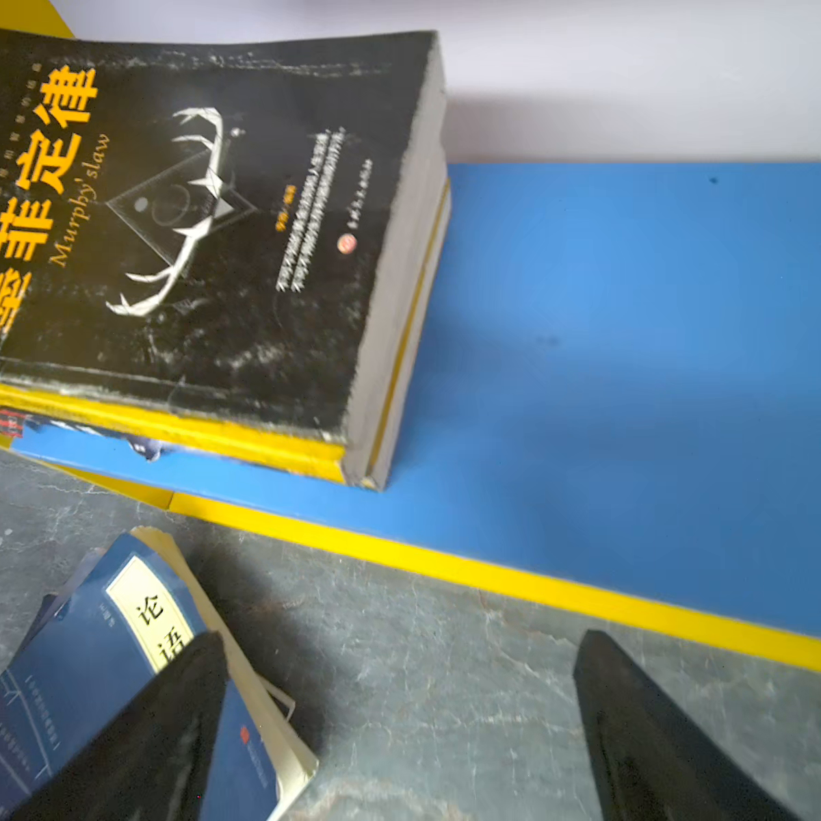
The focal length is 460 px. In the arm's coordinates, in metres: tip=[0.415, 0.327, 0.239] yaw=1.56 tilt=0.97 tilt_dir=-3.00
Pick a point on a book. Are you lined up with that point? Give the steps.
Book: pixel (189, 209)
Spot straight below the gripper: (472, 660)
Gap right in the image ≈ -0.080 m
Gap up in the image ≈ 0.145 m
Image right, in the arm's axes = (cos(yaw), sin(yaw)) = (cos(1.56), sin(1.56)) = (0.011, 1.000)
Image up, in the arm's axes = (-sin(yaw), cos(yaw)) = (-1.000, 0.011)
Move = gap right · image right + gap up · image up = -0.080 · (0.011, 1.000) + 0.145 · (-1.000, 0.011) = (-0.146, -0.078) m
New position = tip + move = (0.415, 0.327) + (-0.146, -0.078) = (0.269, 0.249) m
Length of the move = √((-0.146)² + (-0.078)²) = 0.166 m
Lined up (within 0.02 m)? 0.166 ≥ 0.02, so no
